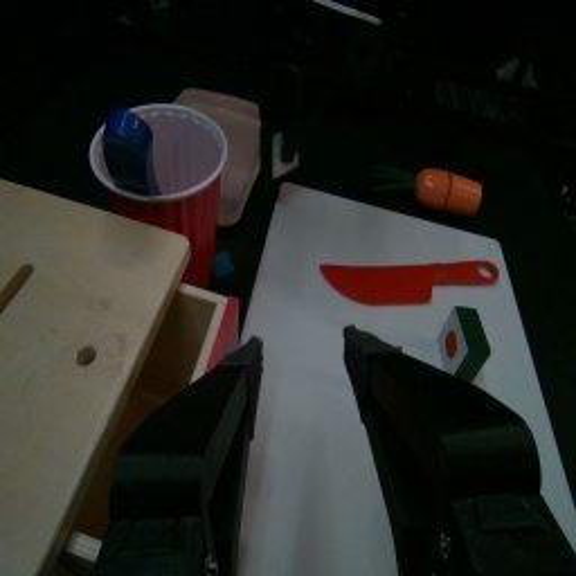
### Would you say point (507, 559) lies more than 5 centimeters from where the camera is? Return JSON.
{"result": true}

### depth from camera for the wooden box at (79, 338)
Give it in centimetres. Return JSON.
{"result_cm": 16.3}

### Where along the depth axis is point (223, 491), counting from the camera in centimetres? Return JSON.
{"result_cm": 10.6}

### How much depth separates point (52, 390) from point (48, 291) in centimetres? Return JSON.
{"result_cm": 2.5}

